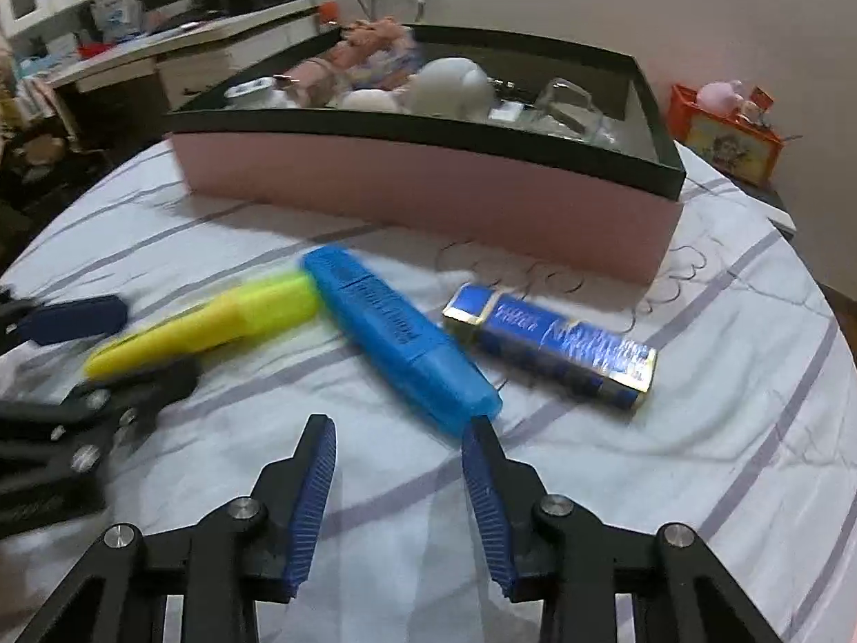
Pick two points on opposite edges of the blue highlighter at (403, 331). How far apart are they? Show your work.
Real span ≈ 2.4 cm
Edges: (372, 363), (422, 313)
Span in pixels = sqrt((422 - 372)^2 + (363 - 313)^2) = 71 px
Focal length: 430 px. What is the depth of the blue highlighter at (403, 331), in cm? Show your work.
Depth = focal length * real span / span in pixels = 430 * 2.4 / 71 = 14.5 cm
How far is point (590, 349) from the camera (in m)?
0.135
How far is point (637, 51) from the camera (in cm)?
89.3
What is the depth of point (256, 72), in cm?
26.8
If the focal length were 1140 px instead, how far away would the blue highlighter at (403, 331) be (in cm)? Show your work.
Depth = focal length * real span / span in pixels = 1140 * 2.4 / 71 = 38.5 cm
